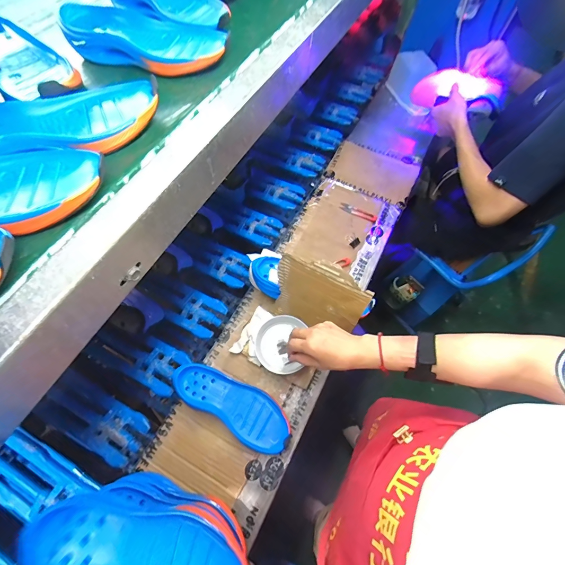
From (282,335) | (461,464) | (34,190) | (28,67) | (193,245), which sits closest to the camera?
(461,464)

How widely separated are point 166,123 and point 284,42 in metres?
0.25

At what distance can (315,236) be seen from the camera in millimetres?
753

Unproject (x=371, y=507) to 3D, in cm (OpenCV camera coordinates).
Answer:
(11.3, 28.5, 37.7)

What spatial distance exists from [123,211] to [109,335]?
439 mm

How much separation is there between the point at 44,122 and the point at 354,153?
743 mm

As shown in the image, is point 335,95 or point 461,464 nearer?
point 461,464

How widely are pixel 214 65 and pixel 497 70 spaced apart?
897 mm

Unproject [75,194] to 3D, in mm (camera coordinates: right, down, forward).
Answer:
(-197, -84, 282)

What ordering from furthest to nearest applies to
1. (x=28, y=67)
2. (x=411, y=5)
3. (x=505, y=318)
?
(x=505, y=318)
(x=411, y=5)
(x=28, y=67)

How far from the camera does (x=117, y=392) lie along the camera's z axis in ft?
2.57

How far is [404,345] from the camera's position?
0.43 m

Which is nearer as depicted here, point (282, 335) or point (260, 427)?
point (260, 427)

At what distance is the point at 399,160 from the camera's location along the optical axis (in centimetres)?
88.9

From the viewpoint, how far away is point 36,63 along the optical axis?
15.24 inches

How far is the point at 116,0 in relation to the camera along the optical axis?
0.48 meters

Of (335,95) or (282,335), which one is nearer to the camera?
(282,335)

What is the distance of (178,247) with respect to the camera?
732 millimetres

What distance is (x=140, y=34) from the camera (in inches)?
16.75

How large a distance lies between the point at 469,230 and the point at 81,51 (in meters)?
0.95

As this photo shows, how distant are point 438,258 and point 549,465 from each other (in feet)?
2.69

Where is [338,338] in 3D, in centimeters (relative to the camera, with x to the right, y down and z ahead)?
(8.8, 8.8, 46.5)

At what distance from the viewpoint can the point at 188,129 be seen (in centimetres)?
36.4
